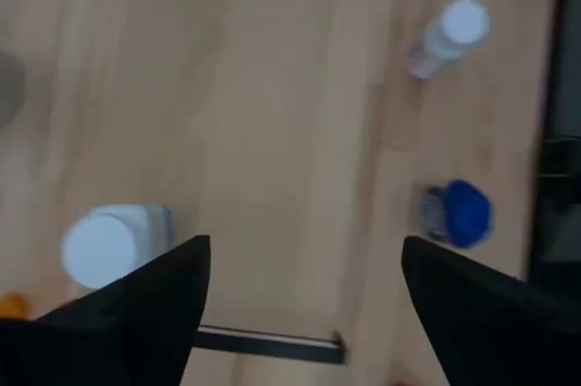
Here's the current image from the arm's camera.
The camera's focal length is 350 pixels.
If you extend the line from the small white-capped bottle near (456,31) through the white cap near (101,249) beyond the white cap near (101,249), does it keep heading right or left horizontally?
Left.
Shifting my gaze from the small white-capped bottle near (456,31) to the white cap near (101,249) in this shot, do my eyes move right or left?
Left.
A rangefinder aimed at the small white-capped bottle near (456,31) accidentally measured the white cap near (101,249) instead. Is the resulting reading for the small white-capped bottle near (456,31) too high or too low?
Too low.
